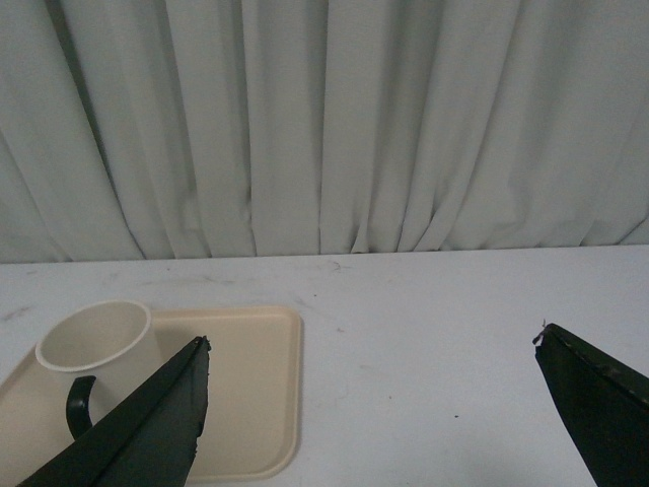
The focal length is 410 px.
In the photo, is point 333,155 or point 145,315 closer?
point 145,315

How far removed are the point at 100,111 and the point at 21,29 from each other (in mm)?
105

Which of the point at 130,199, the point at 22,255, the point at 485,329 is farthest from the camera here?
the point at 22,255

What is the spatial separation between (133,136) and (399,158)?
0.35 meters

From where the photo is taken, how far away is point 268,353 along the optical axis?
0.46 m

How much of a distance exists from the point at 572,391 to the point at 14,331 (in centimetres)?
61.5

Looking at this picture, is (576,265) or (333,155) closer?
(333,155)

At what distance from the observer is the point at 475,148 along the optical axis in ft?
1.70

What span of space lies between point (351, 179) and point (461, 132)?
15.1cm

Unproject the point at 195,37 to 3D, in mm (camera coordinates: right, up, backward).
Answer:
(-144, 235, -445)

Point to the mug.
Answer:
(97, 350)

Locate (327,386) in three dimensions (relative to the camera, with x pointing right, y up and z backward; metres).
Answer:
(0.002, -0.143, -0.419)

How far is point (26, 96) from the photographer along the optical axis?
1.563 ft

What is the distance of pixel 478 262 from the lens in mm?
615

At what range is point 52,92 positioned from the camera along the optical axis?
477mm

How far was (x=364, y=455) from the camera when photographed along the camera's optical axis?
0.35 m

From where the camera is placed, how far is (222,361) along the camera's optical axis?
0.45m

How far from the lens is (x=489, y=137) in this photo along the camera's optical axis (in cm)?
51.8
